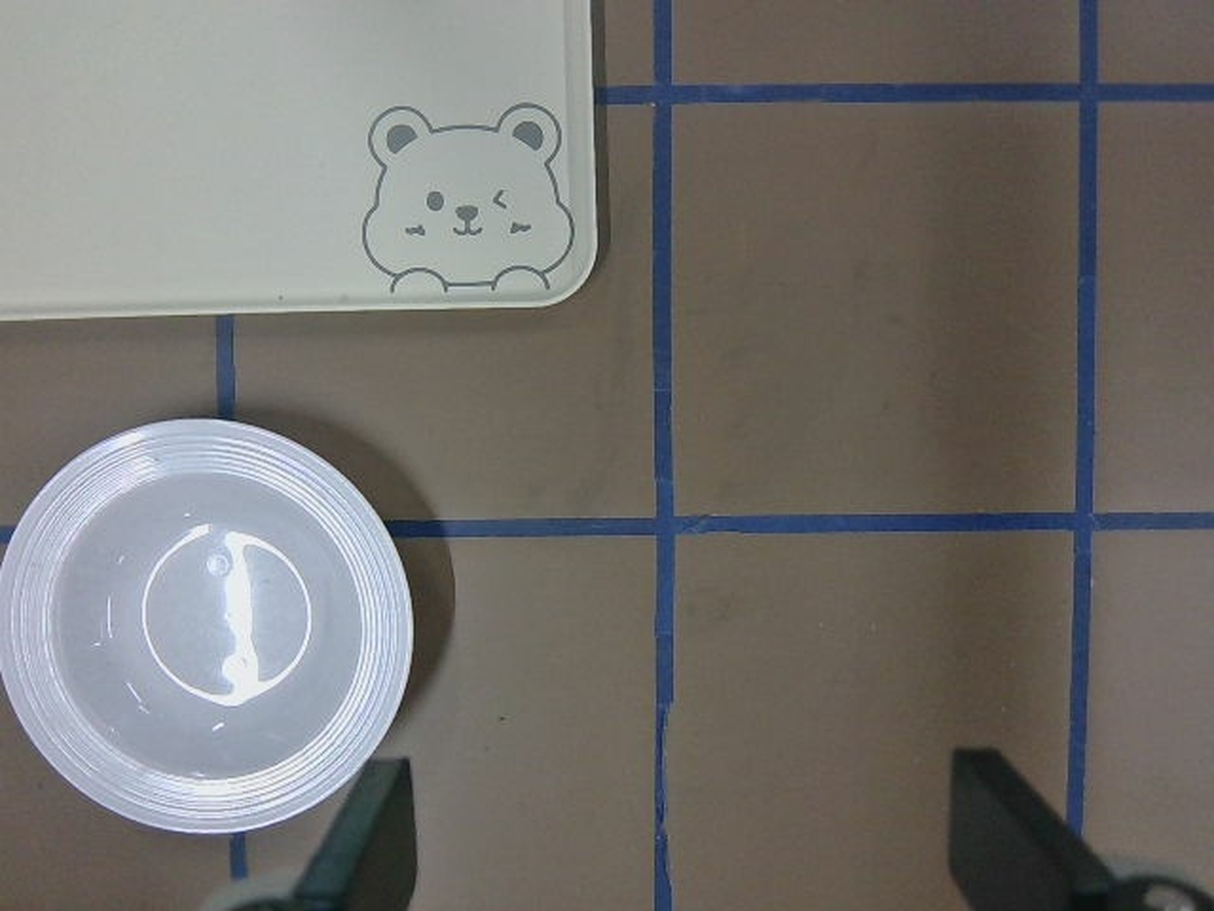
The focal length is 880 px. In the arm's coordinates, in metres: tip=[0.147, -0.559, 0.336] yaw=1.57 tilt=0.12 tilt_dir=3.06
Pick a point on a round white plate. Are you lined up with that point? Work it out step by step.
Round white plate: at (209, 612)
Spot straight below the gripper: (630, 565)
Offset right in the picture ≈ -0.235 m
Offset up in the picture ≈ -0.019 m
Picture right, in the arm's axes = (cos(yaw), sin(yaw)) = (cos(1.57), sin(1.57)) = (0.001, 1.000)
Picture up, in the arm's axes = (-sin(yaw), cos(yaw)) = (-1.000, 0.001)
Move = offset right × picture right + offset up × picture up = -0.235 × (0.001, 1.000) + (-0.019) × (-1.000, 0.001) = (0.019, -0.235) m
Target = tip + move = (0.147, -0.559) + (0.019, -0.235) = (0.166, -0.794) m
Distance to move = √(0.019² + (-0.235)²) = 0.236 m
Lined up (within 0.02 m)? 0.236 ≥ 0.02, so no
